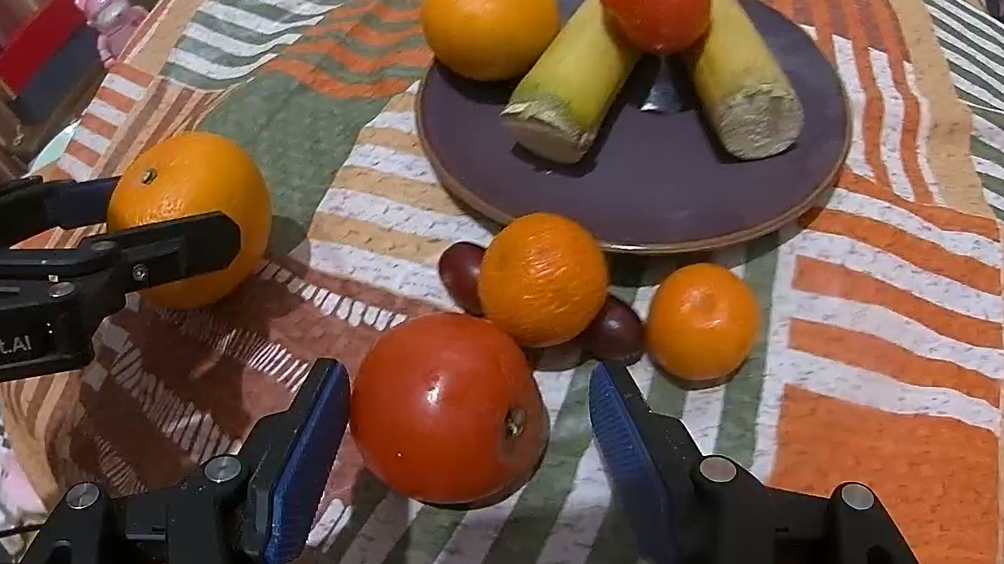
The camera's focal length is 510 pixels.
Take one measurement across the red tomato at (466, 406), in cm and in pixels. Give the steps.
Physical span ≈ 4.6 cm
Endpoints: (356, 446), (536, 381)
Apparent span = sqrt((536 - 356)^2 + (446 - 381)^2) = 191 px
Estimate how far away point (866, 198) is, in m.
0.153
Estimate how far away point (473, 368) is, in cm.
10.8
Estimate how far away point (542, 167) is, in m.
0.197
